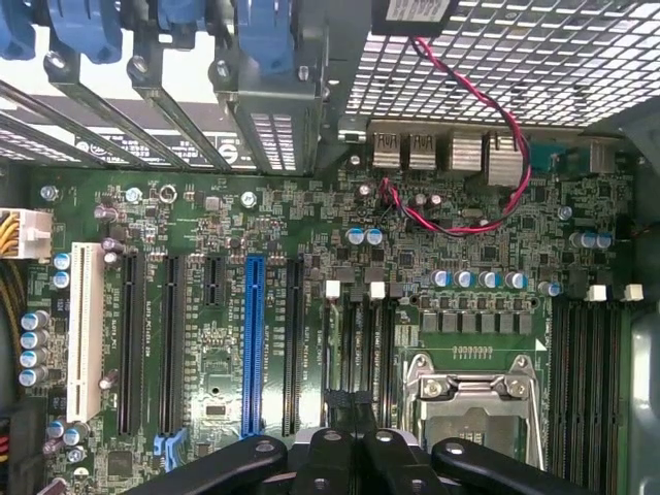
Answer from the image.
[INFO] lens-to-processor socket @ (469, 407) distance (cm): 21.5
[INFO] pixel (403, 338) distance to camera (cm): 21.7
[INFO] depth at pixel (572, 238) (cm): 22.4
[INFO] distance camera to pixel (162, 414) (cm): 20.7
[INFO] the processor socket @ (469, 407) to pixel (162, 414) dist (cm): 16.1
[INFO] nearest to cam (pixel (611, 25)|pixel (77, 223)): pixel (611, 25)
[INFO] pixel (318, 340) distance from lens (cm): 21.4
